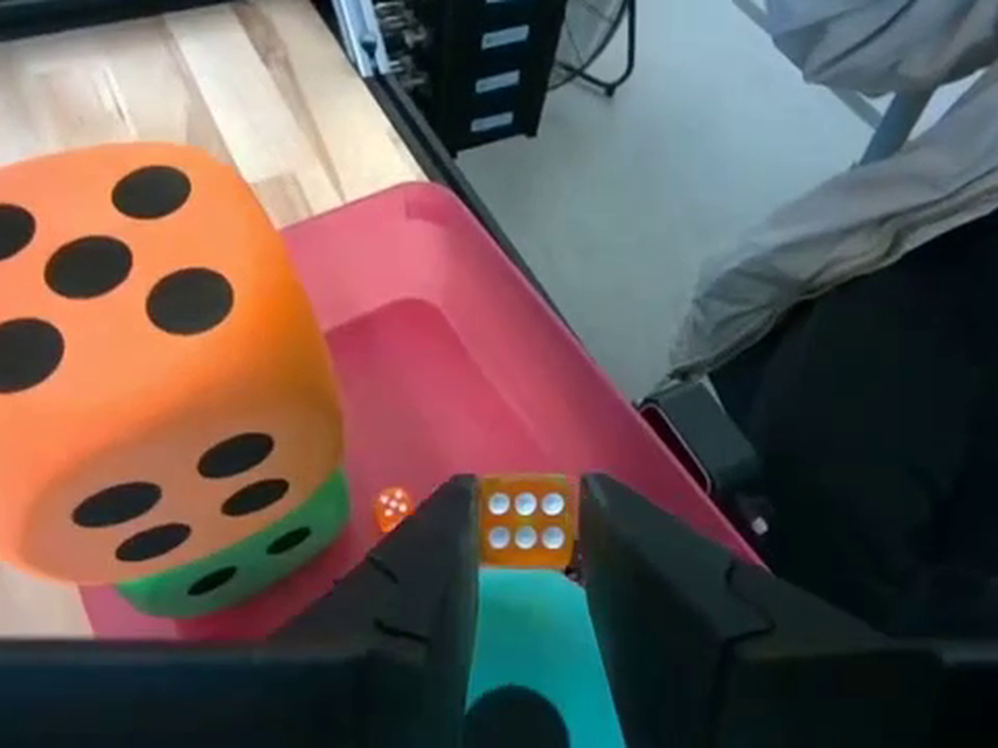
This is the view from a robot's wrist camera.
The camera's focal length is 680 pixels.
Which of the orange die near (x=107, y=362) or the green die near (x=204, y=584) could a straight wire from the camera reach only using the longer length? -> the green die
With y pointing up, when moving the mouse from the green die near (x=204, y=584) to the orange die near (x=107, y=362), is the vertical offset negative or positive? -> positive
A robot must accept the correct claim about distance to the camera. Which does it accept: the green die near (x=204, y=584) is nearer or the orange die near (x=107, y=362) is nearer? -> the orange die is nearer
